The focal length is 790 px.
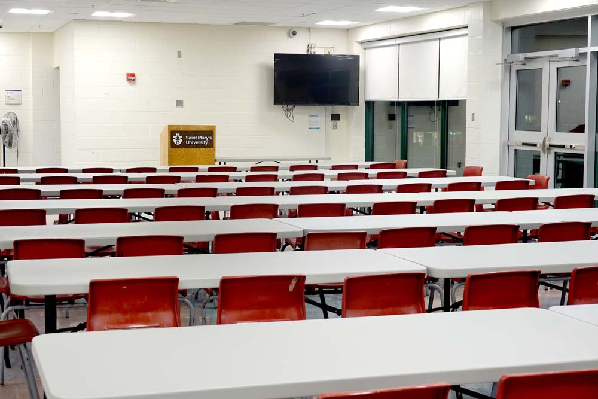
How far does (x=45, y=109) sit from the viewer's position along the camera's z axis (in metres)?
16.5

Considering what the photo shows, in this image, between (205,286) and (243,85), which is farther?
(243,85)

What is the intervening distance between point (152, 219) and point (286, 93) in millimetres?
6424

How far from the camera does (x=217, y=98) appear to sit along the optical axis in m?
15.7

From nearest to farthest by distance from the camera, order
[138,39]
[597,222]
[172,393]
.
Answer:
[172,393], [597,222], [138,39]

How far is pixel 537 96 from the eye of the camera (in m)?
11.8

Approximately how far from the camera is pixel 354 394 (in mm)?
1914

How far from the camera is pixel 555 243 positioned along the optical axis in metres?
4.60

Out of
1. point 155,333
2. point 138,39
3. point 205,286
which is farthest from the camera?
point 138,39

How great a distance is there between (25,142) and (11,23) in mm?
2691

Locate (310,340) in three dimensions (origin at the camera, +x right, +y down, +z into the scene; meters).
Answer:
(0.04, 0.45, 2.56)

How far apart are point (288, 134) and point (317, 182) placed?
740 cm

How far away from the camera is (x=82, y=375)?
218 centimetres

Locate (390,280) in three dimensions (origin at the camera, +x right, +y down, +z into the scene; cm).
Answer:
(40, 36, 352)

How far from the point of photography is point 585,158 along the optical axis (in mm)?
10781

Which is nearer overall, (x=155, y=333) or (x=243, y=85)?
(x=155, y=333)

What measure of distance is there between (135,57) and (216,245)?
11035 mm

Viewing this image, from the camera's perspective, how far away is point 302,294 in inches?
140

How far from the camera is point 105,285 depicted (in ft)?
11.1

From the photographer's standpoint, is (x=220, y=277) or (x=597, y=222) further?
(x=597, y=222)

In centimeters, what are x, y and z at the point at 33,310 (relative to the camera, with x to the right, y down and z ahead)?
(-208, 87, 621)

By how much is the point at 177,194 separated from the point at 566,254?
4527 millimetres

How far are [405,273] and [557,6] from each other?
8.41 metres
